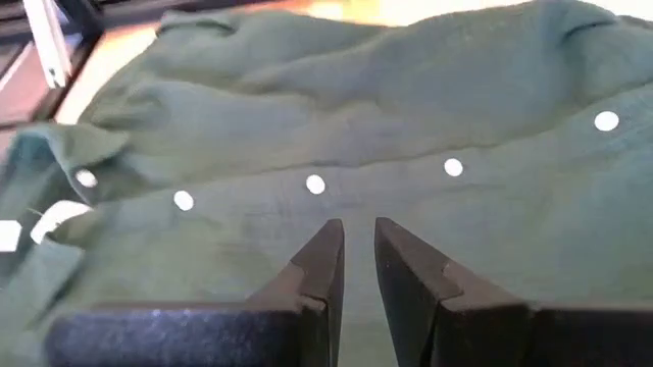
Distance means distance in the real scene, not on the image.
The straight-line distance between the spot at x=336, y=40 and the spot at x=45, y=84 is 34.6 centimetres.
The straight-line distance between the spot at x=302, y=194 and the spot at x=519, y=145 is 15.8 centimetres.
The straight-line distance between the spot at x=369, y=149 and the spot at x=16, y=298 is 27.4 centimetres.
